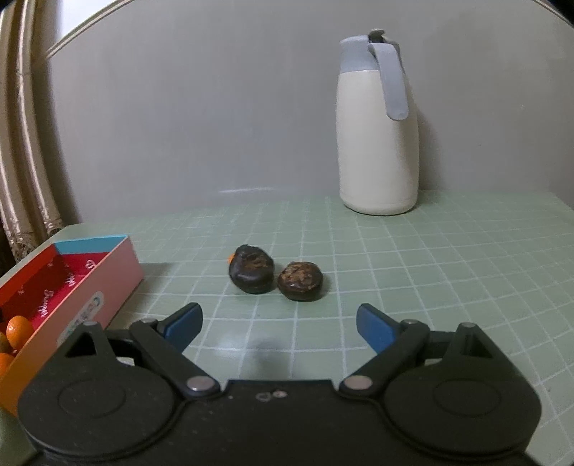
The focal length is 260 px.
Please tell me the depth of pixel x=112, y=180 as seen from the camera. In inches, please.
Pixel x=112, y=180 sits about 21.6 inches away.

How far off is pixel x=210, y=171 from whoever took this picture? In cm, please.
Roughly 51.0 centimetres.

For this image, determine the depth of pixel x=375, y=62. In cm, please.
That's 27.1 centimetres.

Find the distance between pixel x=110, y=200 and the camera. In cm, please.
Around 57.6 centimetres.

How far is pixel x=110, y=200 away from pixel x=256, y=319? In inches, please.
Just about 22.5 inches.

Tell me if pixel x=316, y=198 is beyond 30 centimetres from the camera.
yes

